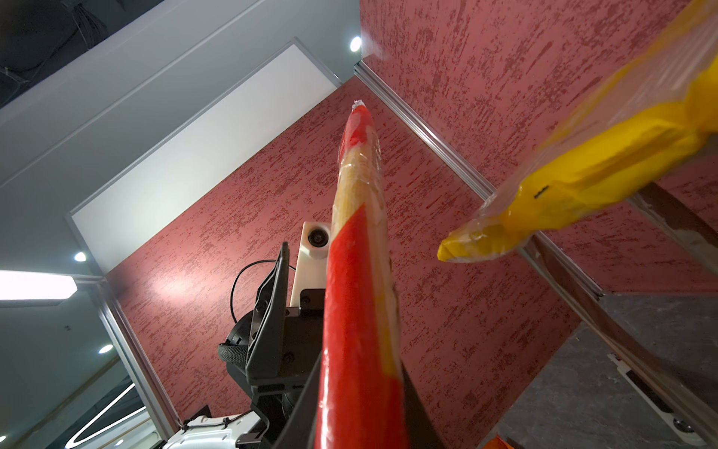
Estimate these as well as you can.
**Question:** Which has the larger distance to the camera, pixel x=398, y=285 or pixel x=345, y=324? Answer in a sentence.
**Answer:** It's pixel x=398, y=285.

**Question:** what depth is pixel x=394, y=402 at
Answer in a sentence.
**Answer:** The depth is 6.1 cm.

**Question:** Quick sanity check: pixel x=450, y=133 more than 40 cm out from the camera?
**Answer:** Yes

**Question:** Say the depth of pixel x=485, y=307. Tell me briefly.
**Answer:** Maybe 68.5 cm.

